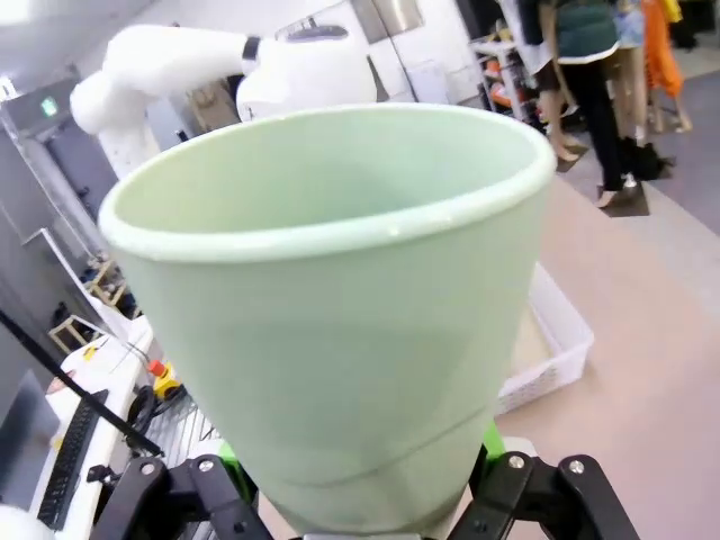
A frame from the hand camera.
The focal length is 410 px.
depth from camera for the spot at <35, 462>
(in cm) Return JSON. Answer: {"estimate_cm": 77.5}
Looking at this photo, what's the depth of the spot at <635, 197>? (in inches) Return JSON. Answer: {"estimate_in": 69.6}
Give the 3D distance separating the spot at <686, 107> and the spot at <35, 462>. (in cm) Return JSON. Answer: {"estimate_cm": 402.0}
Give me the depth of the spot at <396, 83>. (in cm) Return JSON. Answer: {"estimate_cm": 359.4}
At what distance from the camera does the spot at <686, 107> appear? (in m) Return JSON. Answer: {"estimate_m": 2.146}
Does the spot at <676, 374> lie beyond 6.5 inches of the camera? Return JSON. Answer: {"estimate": true}
